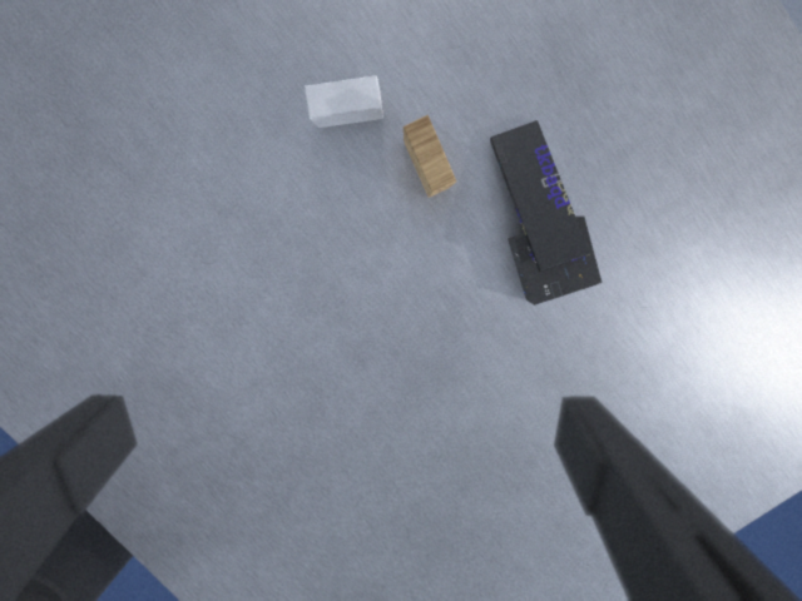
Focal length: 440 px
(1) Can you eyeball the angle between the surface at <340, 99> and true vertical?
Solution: 90°
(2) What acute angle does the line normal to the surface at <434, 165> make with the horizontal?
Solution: 90°
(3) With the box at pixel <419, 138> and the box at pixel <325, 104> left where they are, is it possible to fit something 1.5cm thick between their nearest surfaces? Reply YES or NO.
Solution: YES
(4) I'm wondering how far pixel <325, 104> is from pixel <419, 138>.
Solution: 8.1cm
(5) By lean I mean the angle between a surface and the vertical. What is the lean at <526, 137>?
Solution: 73°
